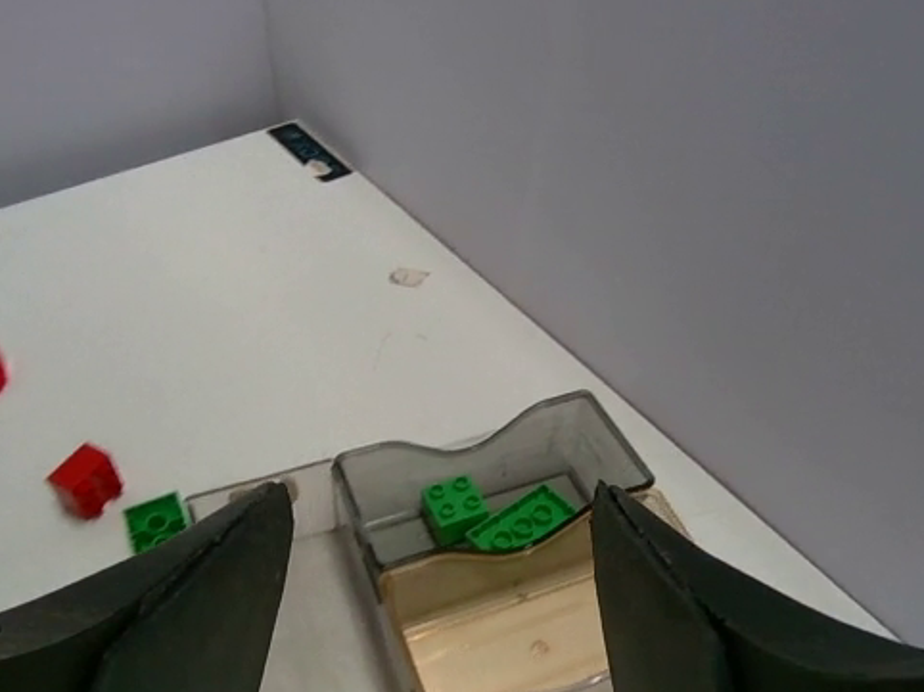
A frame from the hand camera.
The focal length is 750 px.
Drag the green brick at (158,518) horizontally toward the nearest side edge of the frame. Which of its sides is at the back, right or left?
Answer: right
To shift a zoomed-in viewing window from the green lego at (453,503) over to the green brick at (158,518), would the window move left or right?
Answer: left
